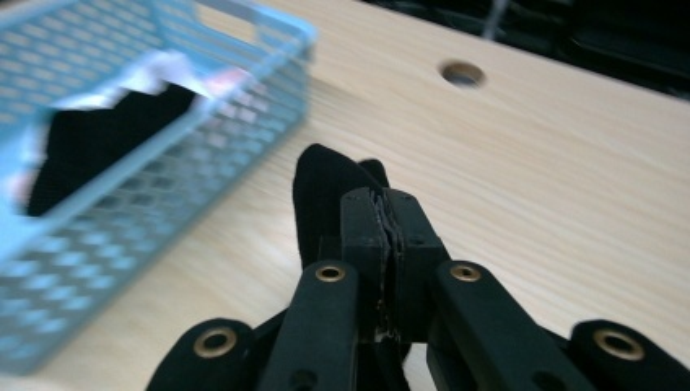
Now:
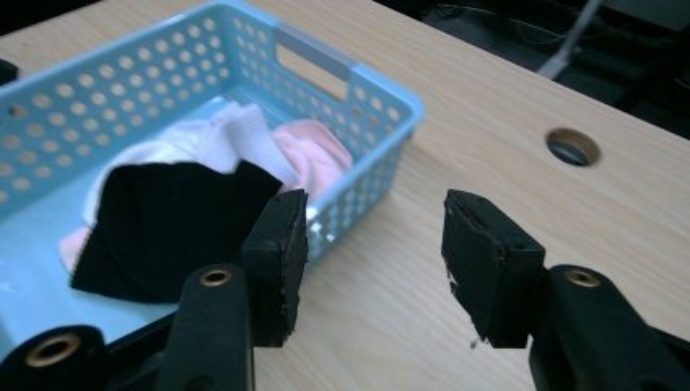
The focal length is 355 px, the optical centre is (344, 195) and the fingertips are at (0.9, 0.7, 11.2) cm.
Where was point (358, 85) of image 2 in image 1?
[263, 23]
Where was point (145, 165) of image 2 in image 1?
[89, 111]
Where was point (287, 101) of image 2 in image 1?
[212, 58]
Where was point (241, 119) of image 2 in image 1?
[168, 65]
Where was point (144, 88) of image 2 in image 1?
[90, 43]
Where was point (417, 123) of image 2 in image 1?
[310, 40]
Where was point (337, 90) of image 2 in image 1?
[251, 35]
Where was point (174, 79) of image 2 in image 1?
[118, 37]
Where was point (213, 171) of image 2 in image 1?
[147, 95]
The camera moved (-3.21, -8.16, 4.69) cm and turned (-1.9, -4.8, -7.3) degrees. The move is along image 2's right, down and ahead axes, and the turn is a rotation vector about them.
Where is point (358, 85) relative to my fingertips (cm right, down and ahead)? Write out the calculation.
Match in image 1: (263, 23)
Lens distortion: small
Corrected for the turn = (263, 23) rotated by (1.9, 4.8, 7.3) degrees = (316, 3)
Parallax in y = 3 - 85 = -82 px
Pixels from centre = 3 - 195 = -192 px
Depth = (focal length * move down - pixels from centre * move ahead) / parallax = (355 * (-8.16) - (-192) * 4.69) / (-82) = (-2896.8 - (-900.48)) / (-82) = -1996.32 / (-82) = 24.3 cm
Right of the camera = (x - centre x) * depth / focal length = (358 - 344) * 24.3 / 355 = 1.0 cm
Down from the camera = (y - centre y) * depth / focal length = (85 - 195) * 24.3 / 355 = -7.5 cm
From the fingertips = (right, down, depth) - fingertips = (1.0, -7.5, 24.3) - (0.9, 0.7, 11.2) = (0.1, -8.2, 13.1) cm
Between the fingers? no
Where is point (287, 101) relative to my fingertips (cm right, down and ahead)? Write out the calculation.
Match in image 1: (212, 58)
Lens distortion: small
Corrected for the turn = (212, 58) rotated by (1.9, 4.8, 7.3) degrees = (262, 34)
Parallax in y = 34 - 101 = -67 px
Pixels from centre = 34 - 195 = -161 px
Depth = (focal length * move down - pixels from centre * move ahead) / parallax = (355 * (-8.16) - (-161) * 4.69) / (-67) = (-2896.8 - (-755.09)) / (-67) = -2141.71 / (-67) = 32.0 cm
Right of the camera = (x - centre x) * depth / focal length = (287 - 344) * 32.0 / 355 = -5.1 cm
Down from the camera = (y - centre y) * depth / focal length = (101 - 195) * 32.0 / 355 = -8.5 cm
From the fingertips = (right, down, depth) - fingertips = (-5.1, -8.5, 32.0) - (0.9, 0.7, 11.2) = (-6.0, -9.2, 20.8) cm
Between the fingers? no
